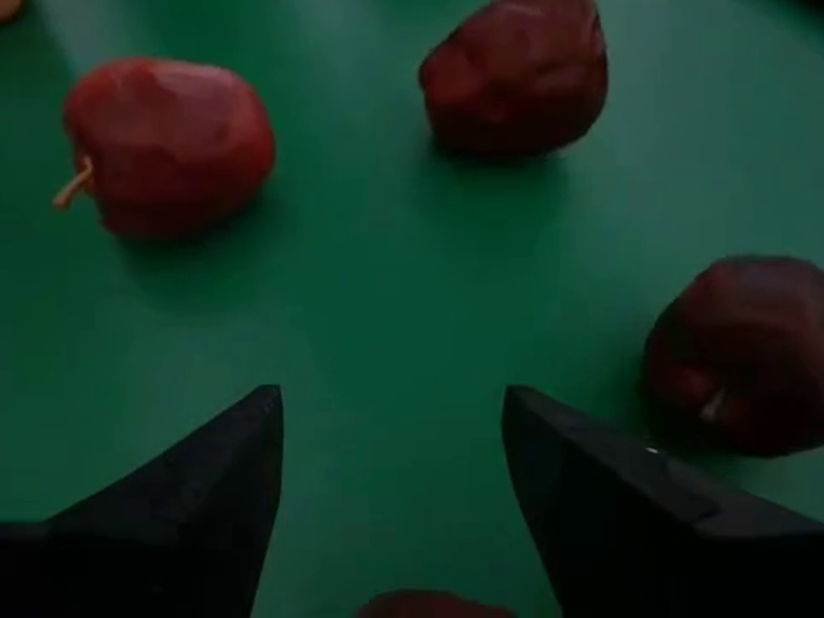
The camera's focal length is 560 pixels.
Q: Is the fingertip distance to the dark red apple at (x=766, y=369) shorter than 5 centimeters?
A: no
